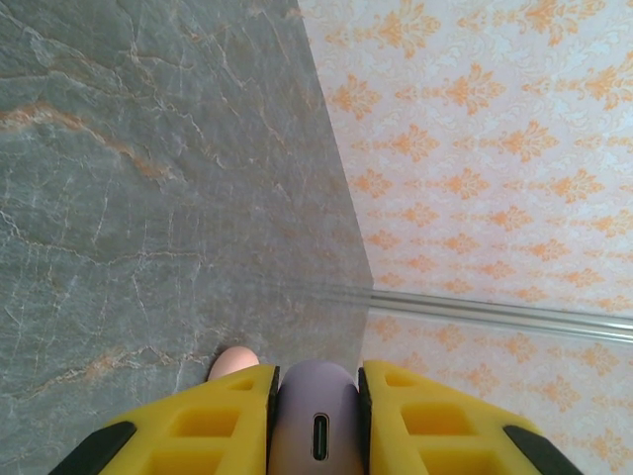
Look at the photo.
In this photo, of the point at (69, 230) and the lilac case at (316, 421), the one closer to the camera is the lilac case at (316, 421).
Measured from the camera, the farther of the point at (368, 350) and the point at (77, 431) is the point at (368, 350).
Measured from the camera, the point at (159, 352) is 22.1 cm away.
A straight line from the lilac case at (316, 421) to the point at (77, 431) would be 15.7 cm long.
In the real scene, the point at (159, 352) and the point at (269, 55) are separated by 24.0 cm, point to point.
